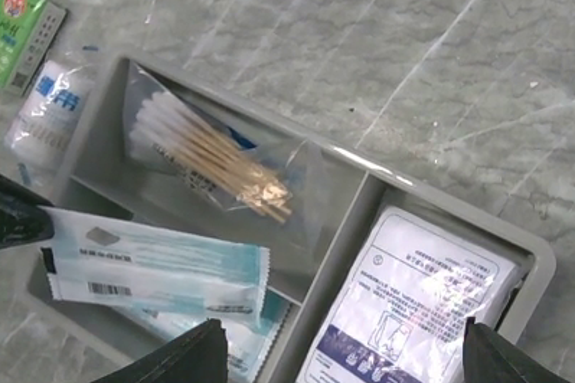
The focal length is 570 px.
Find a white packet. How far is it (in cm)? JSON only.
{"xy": [114, 262], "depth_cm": 24.3}
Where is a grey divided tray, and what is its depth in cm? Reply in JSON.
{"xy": [95, 183], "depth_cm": 29.2}
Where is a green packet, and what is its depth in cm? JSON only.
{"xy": [18, 28], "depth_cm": 31.3}
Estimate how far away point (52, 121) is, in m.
0.293
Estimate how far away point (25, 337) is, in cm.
33.4
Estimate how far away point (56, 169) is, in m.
0.305
